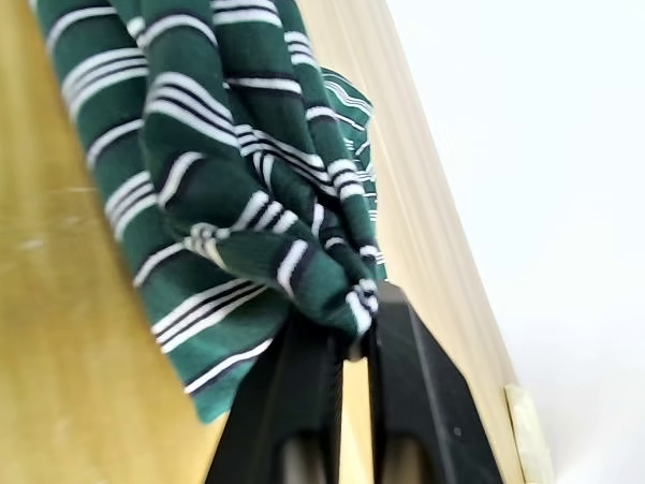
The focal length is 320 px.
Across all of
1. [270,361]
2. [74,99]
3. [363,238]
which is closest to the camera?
[270,361]

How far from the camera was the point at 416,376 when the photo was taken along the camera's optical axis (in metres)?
0.06

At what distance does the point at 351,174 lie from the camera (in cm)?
9.2

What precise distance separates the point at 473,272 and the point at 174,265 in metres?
0.68

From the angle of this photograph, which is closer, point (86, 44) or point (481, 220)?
point (86, 44)

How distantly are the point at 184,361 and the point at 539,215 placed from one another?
27.40 inches

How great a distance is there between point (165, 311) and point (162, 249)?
0.02 metres

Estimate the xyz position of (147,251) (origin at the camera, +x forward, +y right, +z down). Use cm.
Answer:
(10.3, -5.5, 0.3)

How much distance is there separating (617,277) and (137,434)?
751 mm

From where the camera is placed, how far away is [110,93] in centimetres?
10.9

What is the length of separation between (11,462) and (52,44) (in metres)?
0.13

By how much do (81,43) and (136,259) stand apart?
2.87 inches

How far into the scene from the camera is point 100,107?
0.11m

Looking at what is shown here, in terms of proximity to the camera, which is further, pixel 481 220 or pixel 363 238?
pixel 481 220

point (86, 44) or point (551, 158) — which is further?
point (551, 158)

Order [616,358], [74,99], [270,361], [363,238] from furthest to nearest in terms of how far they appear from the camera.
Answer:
1. [616,358]
2. [74,99]
3. [363,238]
4. [270,361]

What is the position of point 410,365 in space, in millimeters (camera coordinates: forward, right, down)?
(59, 16, 23)

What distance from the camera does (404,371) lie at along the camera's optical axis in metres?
0.06

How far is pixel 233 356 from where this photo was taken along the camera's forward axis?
0.10 metres

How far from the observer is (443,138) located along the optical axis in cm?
68.7

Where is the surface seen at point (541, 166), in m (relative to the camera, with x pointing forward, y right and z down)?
(0.613, 0.405, -0.138)

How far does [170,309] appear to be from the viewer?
0.10 meters

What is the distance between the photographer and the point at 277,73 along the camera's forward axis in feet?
0.31
